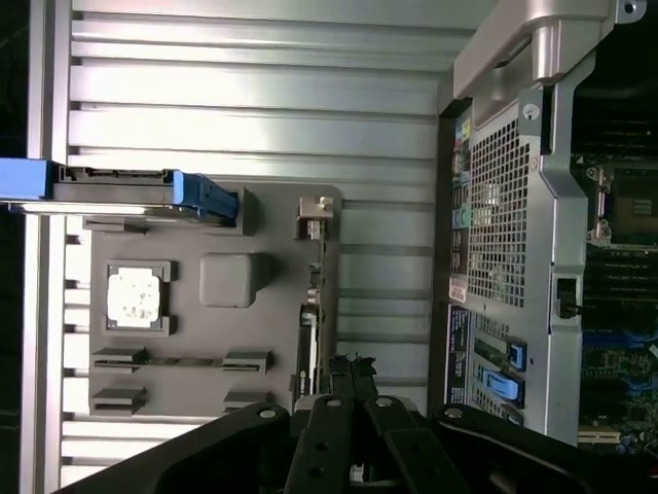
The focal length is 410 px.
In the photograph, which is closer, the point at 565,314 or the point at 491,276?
the point at 565,314

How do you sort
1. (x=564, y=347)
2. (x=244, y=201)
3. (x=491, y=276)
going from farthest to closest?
(x=244, y=201)
(x=491, y=276)
(x=564, y=347)

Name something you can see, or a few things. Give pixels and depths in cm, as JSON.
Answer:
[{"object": "gpu", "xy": [306, 345], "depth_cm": 28.4}]

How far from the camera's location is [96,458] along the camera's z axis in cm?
36.6

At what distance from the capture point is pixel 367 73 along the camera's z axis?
0.362 m

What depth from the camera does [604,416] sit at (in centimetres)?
35.1

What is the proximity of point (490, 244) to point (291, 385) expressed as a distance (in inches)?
7.68

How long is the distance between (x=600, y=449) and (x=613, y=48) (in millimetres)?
321

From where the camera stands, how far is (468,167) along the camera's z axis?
0.316 metres

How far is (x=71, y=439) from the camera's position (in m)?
0.366

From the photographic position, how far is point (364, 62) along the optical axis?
36.2cm

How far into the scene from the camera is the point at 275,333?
1.182ft

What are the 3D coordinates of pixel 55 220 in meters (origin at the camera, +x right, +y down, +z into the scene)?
(-0.246, -0.028, 0.361)

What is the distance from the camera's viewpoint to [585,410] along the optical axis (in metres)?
0.352

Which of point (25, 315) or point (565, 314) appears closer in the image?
point (565, 314)

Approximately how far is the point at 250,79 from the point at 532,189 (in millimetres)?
260

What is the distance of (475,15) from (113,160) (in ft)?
1.149

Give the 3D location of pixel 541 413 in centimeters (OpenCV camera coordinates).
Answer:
(10.8, 8.2, 20.3)
